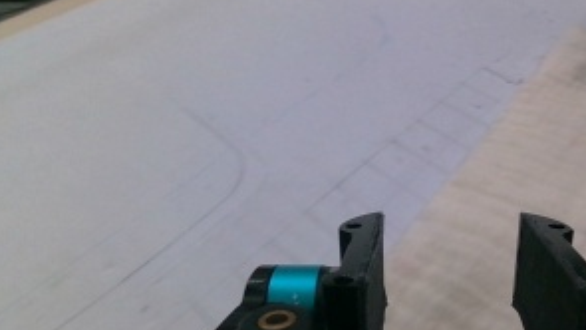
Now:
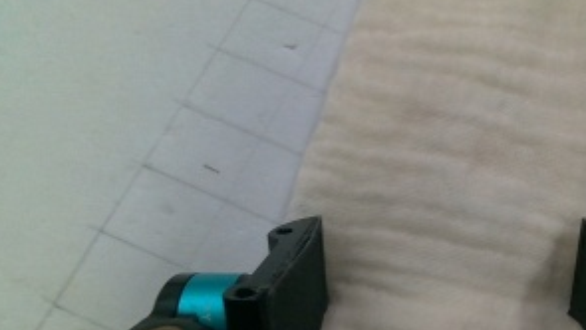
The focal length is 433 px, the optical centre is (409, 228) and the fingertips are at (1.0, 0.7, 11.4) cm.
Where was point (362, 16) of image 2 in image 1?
[518, 94]
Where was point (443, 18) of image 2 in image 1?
[562, 101]
